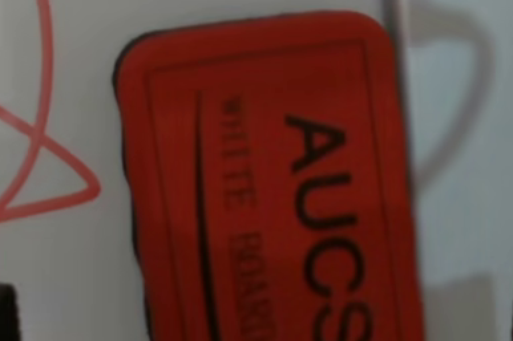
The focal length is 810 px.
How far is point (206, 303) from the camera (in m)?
0.167
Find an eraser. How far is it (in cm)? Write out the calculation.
Pixel: (265, 137)
Edge pixels: (137, 249), (410, 215)
Size in the image = sqrt((410 - 137)^2 + (249 - 215)^2) = 275 px
True size: about 5.8 cm
Distance from the camera = focal length * true size / size in the image = 810 * 5.8 / 275 = 17.1 cm
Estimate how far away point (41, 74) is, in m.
0.175
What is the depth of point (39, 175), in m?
0.178
